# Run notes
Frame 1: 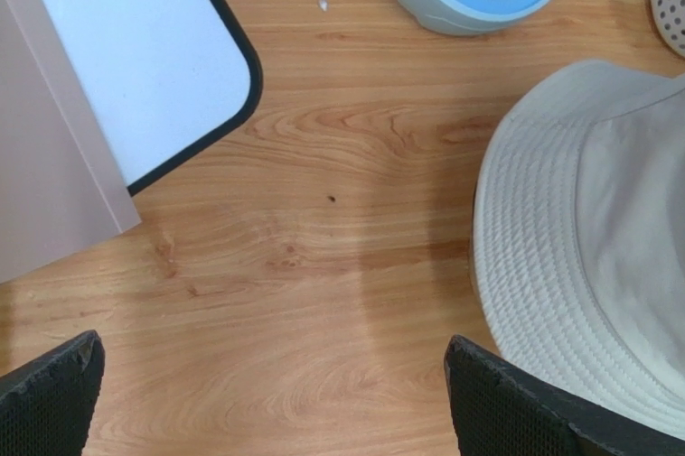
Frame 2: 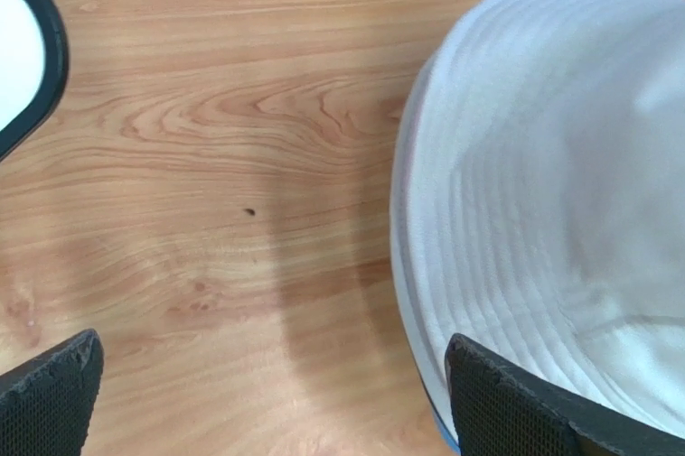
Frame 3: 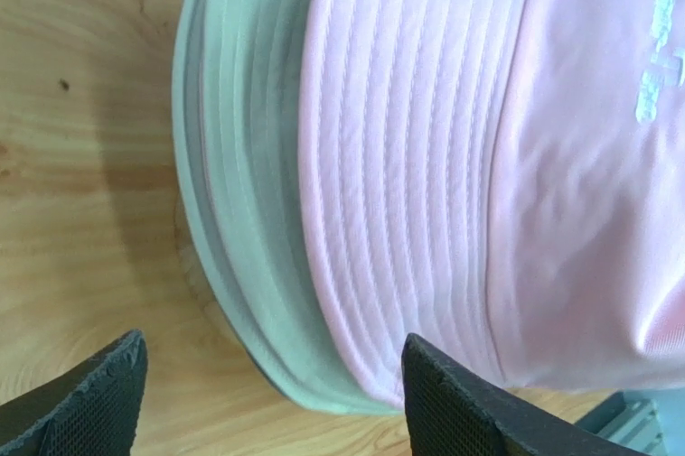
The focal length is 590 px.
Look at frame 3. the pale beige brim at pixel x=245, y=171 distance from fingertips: 6.1cm.
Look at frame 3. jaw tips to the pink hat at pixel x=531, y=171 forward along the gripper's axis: 6.1cm.
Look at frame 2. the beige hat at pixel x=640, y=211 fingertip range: 11.7cm.
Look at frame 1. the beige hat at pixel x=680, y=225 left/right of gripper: Right.
